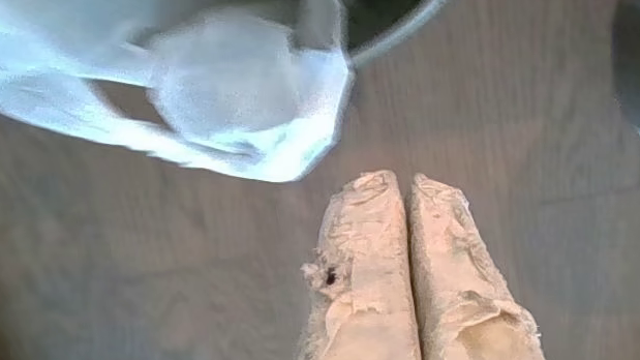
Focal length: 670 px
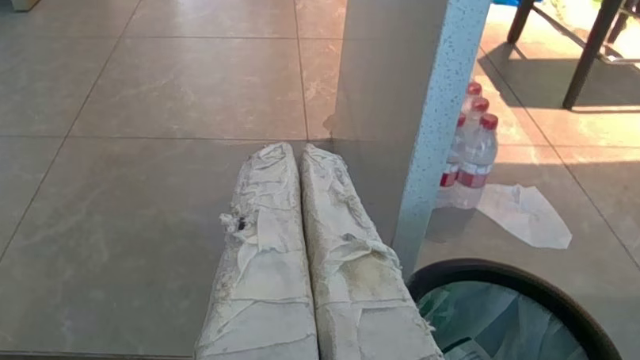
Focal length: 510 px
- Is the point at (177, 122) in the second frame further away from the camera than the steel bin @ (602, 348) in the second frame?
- Yes.
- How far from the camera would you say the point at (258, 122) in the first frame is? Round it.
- Around 25 cm.
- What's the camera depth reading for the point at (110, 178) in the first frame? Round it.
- Around 60 cm.
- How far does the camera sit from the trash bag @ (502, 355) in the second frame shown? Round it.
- Around 59 cm.
